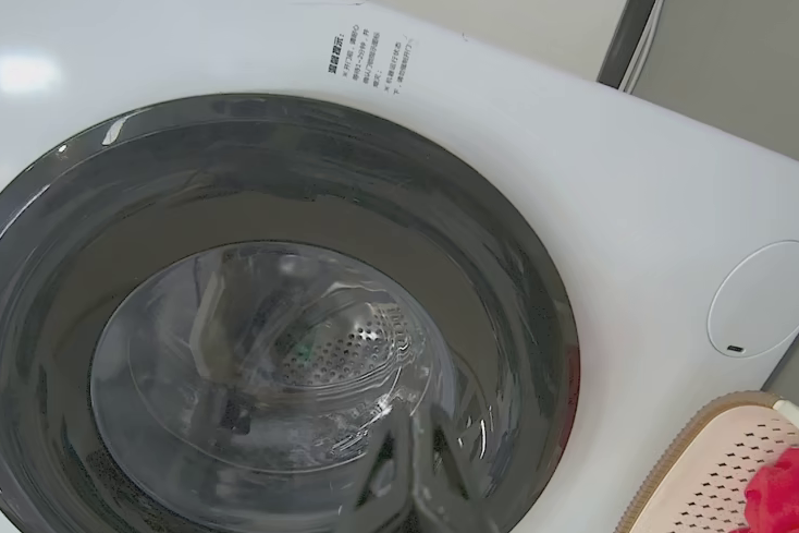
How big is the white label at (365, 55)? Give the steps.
True span ~ 4.7 cm
Endpoints: (331, 46), (408, 68)
Apparent span = sqrt((408 - 331)**2 + (68 - 46)**2) = 80 px
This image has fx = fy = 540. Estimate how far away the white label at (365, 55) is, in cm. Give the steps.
Distance = focal length * true span / apparent span = 540 * 4.7 / 80 = 31.7 cm
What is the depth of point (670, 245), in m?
0.41
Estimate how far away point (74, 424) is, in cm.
41.2
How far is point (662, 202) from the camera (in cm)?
38.8
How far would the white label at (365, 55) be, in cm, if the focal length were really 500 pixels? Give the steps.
Distance = focal length * true span / apparent span = 500 * 4.7 / 80 = 29.4 cm
